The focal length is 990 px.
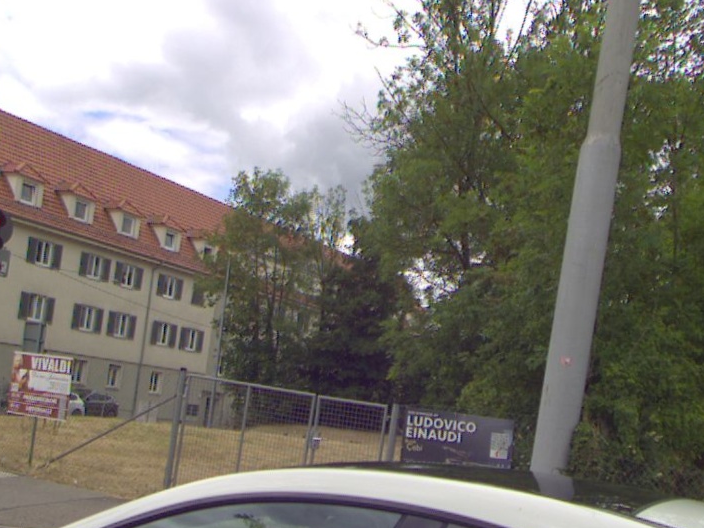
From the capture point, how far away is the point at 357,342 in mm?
45642

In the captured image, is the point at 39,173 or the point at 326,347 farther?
the point at 39,173

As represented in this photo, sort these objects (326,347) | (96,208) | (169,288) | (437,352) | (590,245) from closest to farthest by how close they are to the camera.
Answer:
(590,245) → (437,352) → (326,347) → (96,208) → (169,288)

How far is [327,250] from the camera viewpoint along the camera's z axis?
5134 centimetres

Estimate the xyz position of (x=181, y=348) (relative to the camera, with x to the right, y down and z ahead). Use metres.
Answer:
(-11.03, 5.24, 63.23)

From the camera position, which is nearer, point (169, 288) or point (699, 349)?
point (699, 349)

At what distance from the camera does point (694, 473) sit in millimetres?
12584

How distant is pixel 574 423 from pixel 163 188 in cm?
6003

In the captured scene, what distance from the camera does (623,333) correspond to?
34.7 ft

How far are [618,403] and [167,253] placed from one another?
54.3m

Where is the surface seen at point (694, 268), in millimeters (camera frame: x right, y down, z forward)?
(3887, 79, 11419)

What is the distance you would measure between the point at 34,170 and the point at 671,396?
47326mm

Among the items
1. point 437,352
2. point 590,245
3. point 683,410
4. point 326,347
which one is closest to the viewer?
point 590,245

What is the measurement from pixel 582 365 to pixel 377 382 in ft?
120

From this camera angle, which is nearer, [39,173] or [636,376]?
[636,376]

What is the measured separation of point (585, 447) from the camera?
9.33 m

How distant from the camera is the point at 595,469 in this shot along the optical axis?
9.30m

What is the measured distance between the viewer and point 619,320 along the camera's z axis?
1112cm

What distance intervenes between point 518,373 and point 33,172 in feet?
149

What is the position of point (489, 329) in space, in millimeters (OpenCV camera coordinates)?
(1576, 736, 11376)

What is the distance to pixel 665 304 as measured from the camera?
12112 millimetres

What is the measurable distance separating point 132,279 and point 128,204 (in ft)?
14.2

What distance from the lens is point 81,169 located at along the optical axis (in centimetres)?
5962
